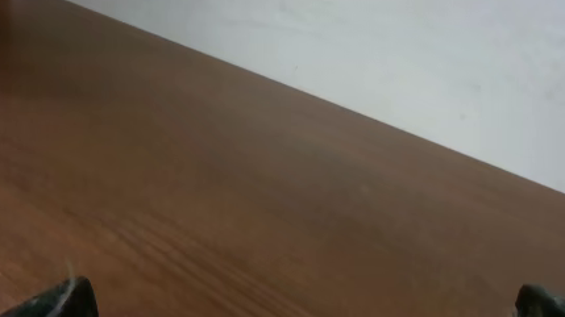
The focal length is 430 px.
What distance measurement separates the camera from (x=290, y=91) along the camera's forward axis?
684mm

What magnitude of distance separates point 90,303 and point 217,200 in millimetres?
317

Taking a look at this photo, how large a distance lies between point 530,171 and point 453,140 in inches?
4.29

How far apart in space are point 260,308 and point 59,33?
0.63m

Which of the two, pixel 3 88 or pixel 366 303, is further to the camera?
pixel 3 88

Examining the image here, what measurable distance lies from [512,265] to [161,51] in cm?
61.0

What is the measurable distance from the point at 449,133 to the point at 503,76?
4.15 inches

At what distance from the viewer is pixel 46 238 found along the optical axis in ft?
1.09

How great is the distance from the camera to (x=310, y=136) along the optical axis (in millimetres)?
562

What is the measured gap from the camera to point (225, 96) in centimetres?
62.3

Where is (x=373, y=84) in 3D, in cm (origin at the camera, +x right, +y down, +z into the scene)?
(13.6, -11.0, 63.0)

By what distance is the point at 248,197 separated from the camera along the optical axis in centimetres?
42.4

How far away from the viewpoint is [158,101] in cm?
56.8

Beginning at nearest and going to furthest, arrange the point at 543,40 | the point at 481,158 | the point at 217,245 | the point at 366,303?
the point at 366,303 < the point at 217,245 < the point at 543,40 < the point at 481,158

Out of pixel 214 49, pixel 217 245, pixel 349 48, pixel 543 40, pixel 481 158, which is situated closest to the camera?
pixel 217 245

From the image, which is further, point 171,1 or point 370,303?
point 171,1

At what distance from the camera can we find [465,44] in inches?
21.49

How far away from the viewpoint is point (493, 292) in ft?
1.20

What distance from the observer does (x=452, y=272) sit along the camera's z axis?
378 millimetres

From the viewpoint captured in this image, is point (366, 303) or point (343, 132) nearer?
point (366, 303)

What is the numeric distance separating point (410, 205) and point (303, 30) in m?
0.33

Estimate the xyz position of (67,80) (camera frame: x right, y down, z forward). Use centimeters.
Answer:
(-28.2, -10.3, 57.8)

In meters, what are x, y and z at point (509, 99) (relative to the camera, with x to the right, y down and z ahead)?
(0.299, -0.078, 0.543)
